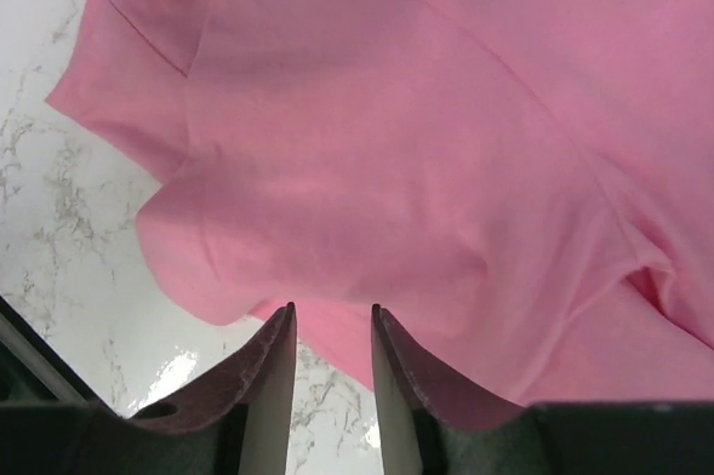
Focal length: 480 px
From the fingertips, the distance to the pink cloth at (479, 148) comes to 9.1 centimeters.
